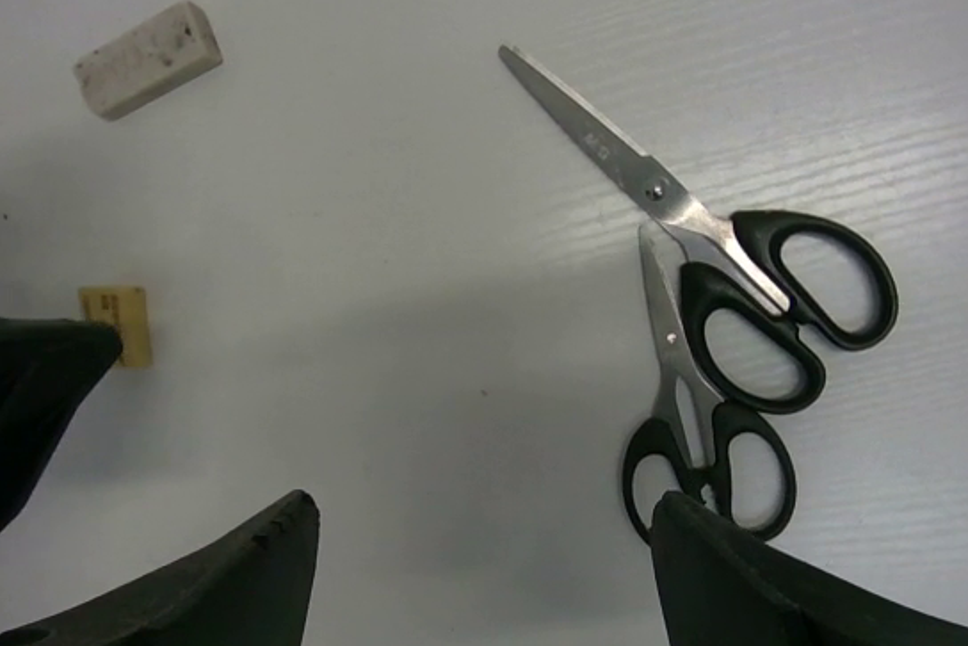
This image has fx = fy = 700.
With respect to the tan eraser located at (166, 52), does a rightward slide of the gripper in the camera image move it toward it or away from it? Away from it
The arm nudges the black-handled scissors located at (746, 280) directly toward the tan eraser. In which image direction does the black-handled scissors move, right or left? Left
Which way should the black-handled scissors be pushed to move it toward the nearest side edge of the photo, left or right? Right
